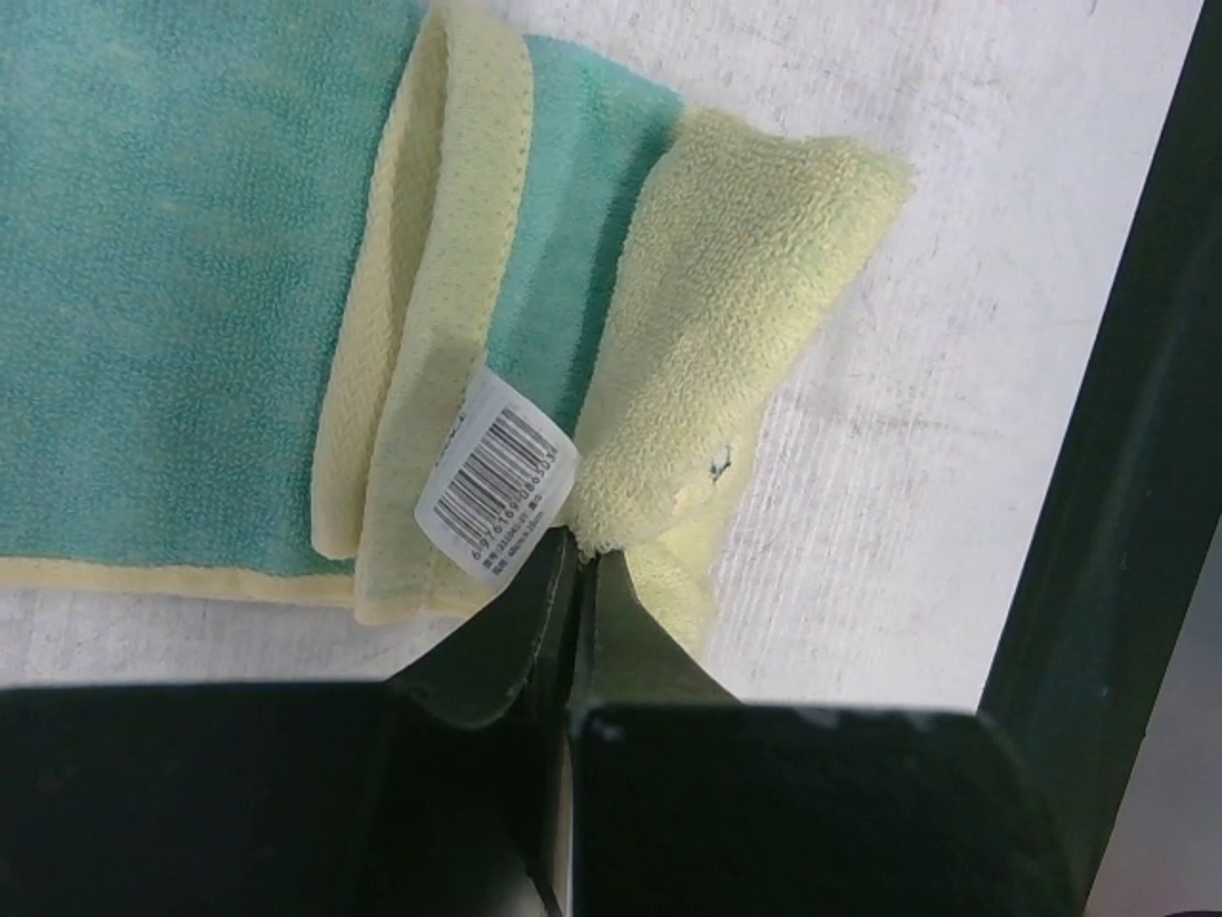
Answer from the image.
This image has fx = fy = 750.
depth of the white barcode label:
13.1cm
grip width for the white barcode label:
2.4cm
